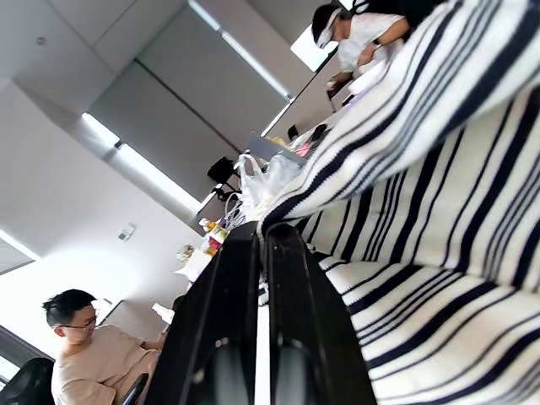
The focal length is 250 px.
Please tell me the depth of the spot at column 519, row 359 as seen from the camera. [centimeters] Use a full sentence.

The spot at column 519, row 359 sits 9.9 centimeters from the camera.

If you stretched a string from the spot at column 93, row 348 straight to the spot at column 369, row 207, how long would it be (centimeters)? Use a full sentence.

The distance from the spot at column 93, row 348 to the spot at column 369, row 207 is 154.3 centimeters.

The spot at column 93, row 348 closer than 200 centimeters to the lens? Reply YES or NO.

YES

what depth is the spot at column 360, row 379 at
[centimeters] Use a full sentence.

The estimated depth of the spot at column 360, row 379 from the camera is 4.6 centimeters.

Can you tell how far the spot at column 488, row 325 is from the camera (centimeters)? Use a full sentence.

The camera sees the spot at column 488, row 325 at a depth of 10.7 centimeters.

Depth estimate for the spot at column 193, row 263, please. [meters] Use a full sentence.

The range from the camera to the spot at column 193, row 263 is 0.816 meters.

